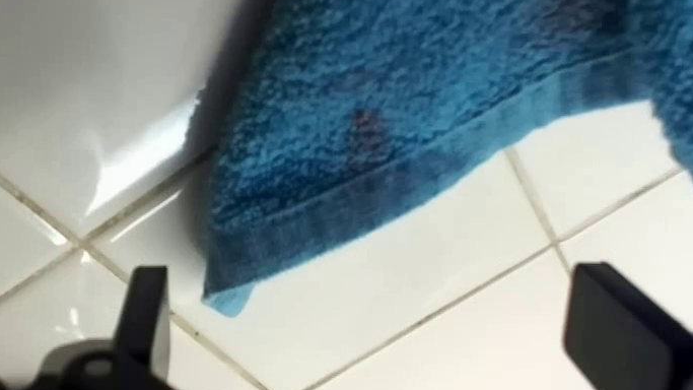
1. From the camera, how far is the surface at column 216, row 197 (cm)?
19
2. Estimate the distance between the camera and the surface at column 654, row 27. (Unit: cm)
17
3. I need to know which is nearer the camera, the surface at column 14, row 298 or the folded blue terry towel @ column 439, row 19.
folded blue terry towel @ column 439, row 19
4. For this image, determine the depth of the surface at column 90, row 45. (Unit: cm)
16
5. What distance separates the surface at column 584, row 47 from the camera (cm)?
19
